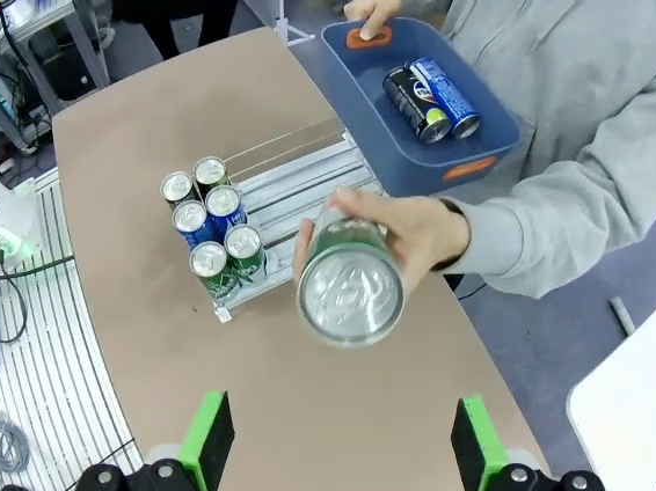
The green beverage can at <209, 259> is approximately 4.7 cm in width.
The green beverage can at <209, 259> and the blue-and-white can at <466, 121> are 40.4 cm apart.
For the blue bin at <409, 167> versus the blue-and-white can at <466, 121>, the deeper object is the blue-and-white can.
